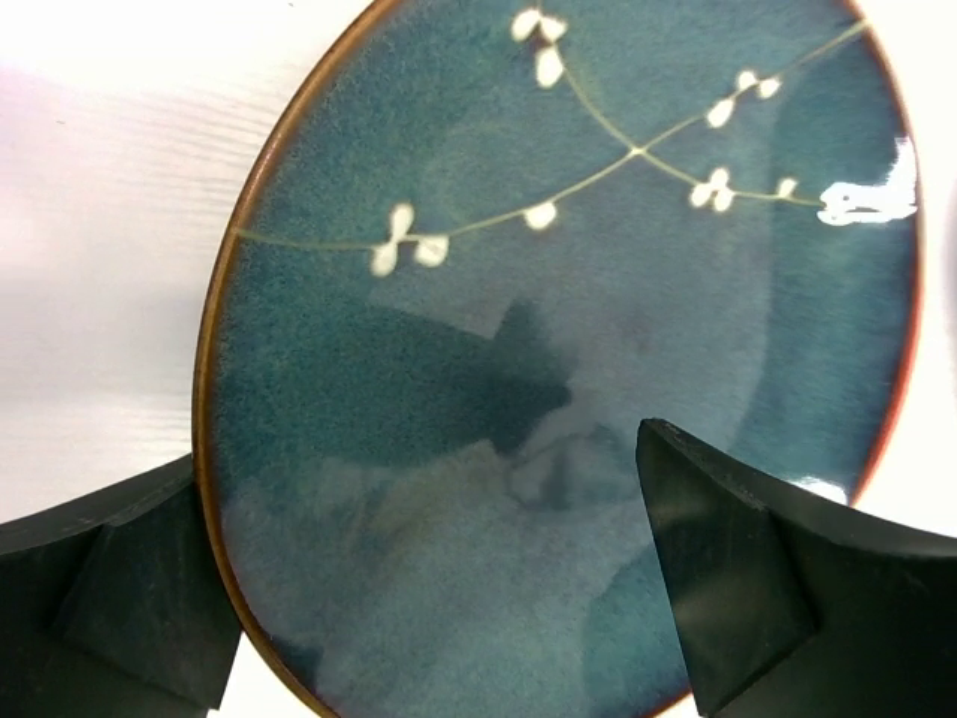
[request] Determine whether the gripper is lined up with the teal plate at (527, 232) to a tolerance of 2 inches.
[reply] Yep.
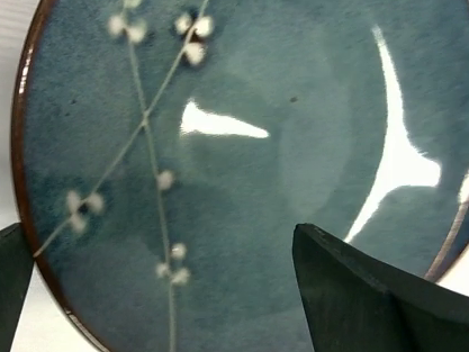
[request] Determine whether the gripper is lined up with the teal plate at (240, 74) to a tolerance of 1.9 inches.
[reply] Yep.
